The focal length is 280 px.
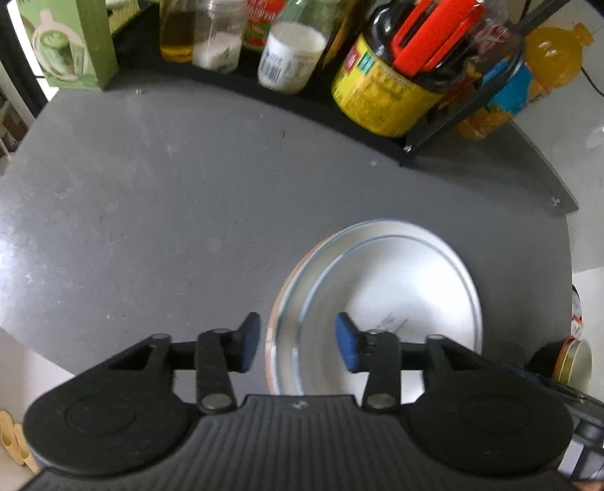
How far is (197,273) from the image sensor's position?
8.28 inches

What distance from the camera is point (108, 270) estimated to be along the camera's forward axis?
18.9cm

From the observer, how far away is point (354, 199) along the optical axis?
26.7 centimetres

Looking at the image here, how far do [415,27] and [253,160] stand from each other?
183mm

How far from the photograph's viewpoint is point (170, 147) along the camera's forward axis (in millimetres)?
223

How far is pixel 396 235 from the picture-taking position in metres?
0.227

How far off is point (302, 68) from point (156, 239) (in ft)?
0.661

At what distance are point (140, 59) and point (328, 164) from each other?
245mm

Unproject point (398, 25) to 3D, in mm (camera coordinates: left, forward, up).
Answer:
(-81, 160, 184)

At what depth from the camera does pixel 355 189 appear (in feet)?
0.884

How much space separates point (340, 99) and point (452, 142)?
0.206 m

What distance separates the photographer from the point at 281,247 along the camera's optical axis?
0.235 m

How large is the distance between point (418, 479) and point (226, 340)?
0.272ft

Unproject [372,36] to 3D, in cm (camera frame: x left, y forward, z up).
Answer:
(-6.3, 18.0, 18.4)

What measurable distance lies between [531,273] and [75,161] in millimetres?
632

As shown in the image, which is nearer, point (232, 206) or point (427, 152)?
point (232, 206)

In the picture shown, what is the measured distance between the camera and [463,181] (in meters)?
0.331

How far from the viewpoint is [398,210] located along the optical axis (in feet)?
0.920

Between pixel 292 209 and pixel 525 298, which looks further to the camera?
pixel 525 298

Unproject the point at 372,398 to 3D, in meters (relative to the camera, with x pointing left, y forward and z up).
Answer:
(-0.019, 0.062, -0.036)

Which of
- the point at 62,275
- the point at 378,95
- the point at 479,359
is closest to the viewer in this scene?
the point at 479,359

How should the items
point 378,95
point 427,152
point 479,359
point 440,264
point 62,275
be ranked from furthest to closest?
point 427,152 > point 440,264 > point 378,95 > point 62,275 > point 479,359
